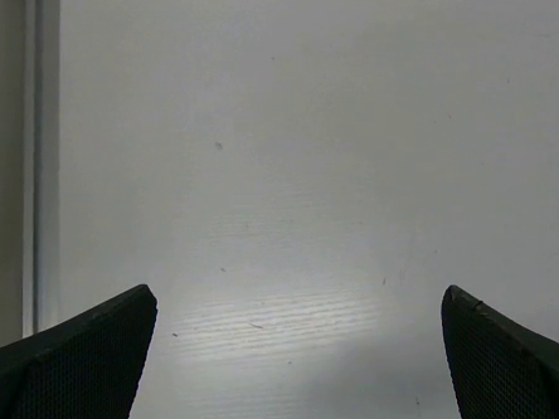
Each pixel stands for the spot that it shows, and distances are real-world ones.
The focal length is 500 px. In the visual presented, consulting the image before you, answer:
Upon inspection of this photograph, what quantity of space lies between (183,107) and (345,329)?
25.8cm

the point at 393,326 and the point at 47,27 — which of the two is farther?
the point at 47,27

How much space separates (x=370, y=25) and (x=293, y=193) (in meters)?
0.184

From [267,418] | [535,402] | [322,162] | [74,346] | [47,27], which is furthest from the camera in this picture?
[47,27]

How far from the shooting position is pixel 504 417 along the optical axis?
0.304ft

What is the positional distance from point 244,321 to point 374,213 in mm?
147

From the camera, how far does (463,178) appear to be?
0.430 meters

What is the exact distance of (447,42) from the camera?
468 mm

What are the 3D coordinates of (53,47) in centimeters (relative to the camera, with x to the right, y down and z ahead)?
(-23.5, -16.9, 54.2)

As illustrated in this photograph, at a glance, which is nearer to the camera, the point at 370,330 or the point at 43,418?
the point at 43,418

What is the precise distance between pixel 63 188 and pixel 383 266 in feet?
1.003

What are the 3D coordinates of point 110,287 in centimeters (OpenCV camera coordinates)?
(-15.0, 7.0, 44.6)

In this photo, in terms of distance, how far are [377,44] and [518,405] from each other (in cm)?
43.9

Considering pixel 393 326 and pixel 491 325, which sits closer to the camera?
pixel 491 325

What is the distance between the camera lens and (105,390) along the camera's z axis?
11.4 centimetres

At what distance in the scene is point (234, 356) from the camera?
16.35 inches

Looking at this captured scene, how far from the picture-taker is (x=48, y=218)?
48.6 cm

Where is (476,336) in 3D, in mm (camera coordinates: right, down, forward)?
(46, 29, 110)

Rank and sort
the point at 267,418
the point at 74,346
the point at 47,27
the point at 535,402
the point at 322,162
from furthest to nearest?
the point at 47,27, the point at 322,162, the point at 267,418, the point at 74,346, the point at 535,402

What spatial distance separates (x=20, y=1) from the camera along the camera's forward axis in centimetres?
57.1

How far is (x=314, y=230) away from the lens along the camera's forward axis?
0.436m

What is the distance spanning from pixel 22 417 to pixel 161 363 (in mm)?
357

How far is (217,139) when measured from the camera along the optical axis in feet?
1.549
